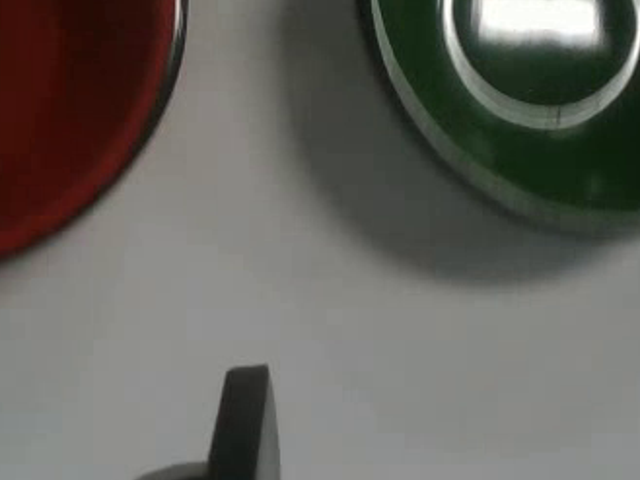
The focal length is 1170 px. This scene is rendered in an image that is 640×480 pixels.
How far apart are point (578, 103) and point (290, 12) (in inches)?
3.98

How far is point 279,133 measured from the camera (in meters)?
0.386

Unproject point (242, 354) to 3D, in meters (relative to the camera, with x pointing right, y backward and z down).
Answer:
(-0.025, -0.380, 0.037)

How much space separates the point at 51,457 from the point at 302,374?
8.2 cm

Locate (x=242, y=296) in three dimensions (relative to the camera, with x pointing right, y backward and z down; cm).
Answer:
(-2.5, -38.1, 1.8)

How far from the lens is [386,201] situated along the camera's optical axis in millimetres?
390

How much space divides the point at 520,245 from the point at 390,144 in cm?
5.6

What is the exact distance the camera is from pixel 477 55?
1.279 ft

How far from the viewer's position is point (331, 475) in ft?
1.254

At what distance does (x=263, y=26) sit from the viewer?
15.23 inches

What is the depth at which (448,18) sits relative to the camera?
0.388 meters

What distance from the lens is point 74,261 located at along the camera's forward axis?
374 millimetres

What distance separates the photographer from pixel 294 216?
38.5 cm

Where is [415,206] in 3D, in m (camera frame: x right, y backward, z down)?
(0.032, -0.392, -0.011)

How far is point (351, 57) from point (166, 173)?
0.240 feet

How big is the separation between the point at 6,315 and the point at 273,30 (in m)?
0.126

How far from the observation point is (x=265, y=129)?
38.5cm

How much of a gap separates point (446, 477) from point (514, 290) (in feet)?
0.214
